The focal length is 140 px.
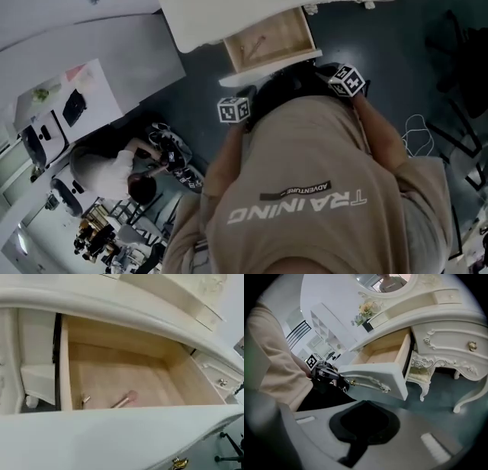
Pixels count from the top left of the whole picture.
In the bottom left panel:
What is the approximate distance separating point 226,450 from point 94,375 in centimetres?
162.3

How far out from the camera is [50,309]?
0.19m

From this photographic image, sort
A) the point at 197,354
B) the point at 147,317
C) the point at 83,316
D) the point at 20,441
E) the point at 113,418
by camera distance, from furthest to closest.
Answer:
the point at 197,354
the point at 147,317
the point at 83,316
the point at 113,418
the point at 20,441

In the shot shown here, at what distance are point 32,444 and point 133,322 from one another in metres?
0.21

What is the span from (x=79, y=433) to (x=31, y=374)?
9.94 inches

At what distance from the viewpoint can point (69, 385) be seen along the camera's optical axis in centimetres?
14.4

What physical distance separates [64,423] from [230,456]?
175.2 cm

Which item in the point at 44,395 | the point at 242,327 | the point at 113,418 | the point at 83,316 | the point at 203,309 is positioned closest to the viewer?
the point at 113,418

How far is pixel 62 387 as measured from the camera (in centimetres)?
14.1

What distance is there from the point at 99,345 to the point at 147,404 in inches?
7.47

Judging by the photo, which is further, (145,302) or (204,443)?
(204,443)

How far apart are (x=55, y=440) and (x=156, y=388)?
287mm

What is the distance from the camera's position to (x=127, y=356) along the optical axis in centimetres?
38.4

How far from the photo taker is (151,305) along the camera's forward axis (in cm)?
33.6

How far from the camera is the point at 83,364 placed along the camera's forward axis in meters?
0.30

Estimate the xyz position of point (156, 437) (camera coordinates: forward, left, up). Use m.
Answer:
(0.098, -0.026, -0.051)

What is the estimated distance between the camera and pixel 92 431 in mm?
93

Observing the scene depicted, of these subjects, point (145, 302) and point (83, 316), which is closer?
point (83, 316)

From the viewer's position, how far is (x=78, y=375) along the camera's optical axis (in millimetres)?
274

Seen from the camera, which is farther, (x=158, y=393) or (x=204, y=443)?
(x=204, y=443)

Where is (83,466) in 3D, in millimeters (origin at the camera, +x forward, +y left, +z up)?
(69, 24, -53)

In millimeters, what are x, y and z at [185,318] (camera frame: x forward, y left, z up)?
(479, -213, 202)

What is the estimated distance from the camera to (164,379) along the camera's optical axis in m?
0.38
